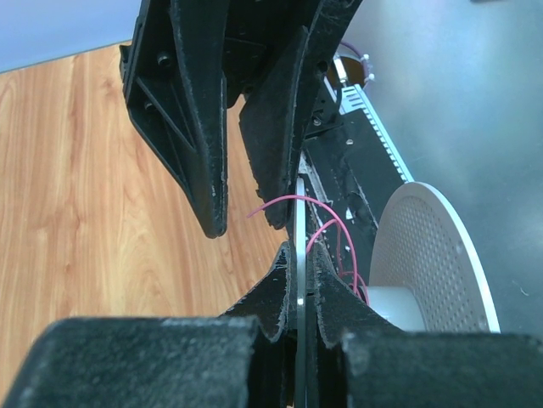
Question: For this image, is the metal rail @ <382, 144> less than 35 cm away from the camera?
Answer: no

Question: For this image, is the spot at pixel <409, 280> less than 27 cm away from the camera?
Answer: yes

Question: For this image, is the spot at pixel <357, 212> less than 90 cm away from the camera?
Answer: yes

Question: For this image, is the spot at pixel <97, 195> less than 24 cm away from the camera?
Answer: no

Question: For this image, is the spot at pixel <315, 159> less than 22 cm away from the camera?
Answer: no

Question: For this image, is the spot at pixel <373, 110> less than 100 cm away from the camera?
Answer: yes

